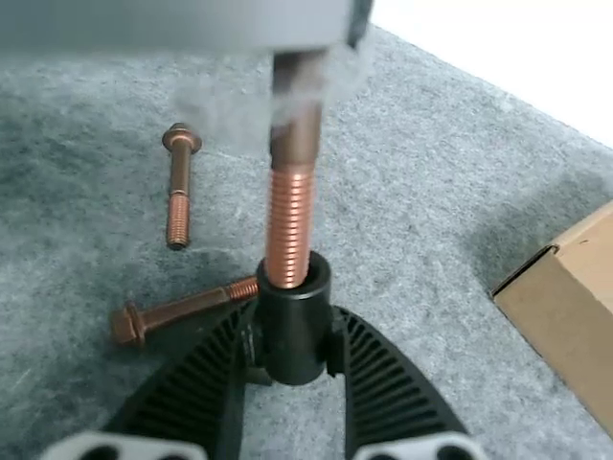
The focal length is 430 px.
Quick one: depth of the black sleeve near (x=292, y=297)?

9.6 centimeters

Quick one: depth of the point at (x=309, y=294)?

9.6 centimeters

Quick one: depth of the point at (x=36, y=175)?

20.9 centimeters

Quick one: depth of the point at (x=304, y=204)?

8.8 centimeters

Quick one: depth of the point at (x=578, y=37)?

33.2 centimeters

